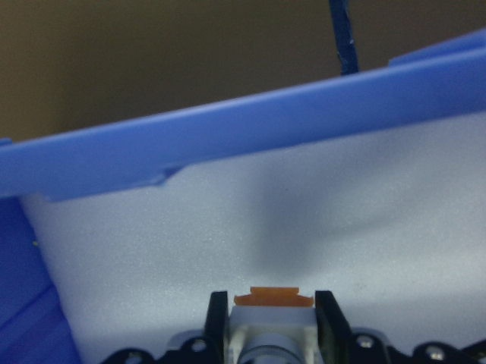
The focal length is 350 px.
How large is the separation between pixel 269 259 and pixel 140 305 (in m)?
0.09

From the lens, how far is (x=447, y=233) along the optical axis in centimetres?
20.4

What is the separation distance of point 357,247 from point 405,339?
70mm

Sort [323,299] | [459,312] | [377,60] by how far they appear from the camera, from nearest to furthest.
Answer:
1. [323,299]
2. [377,60]
3. [459,312]

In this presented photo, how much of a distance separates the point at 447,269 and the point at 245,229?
4.83 inches

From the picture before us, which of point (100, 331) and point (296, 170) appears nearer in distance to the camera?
point (296, 170)

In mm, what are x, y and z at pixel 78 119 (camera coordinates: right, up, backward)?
(-105, 39, -221)

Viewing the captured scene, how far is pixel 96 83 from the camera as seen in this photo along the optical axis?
0.702 feet

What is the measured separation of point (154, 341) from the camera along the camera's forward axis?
9.57 inches

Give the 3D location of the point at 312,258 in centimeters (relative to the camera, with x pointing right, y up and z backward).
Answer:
(4.1, -4.8, -21.8)

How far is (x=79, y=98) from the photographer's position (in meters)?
0.22

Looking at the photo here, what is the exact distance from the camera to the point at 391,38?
191mm

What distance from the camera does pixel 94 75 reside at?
0.700ft

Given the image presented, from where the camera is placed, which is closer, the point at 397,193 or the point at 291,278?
the point at 397,193

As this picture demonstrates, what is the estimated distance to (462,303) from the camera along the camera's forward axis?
0.21 metres

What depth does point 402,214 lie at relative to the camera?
205 millimetres

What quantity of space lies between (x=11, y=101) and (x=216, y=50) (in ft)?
0.45
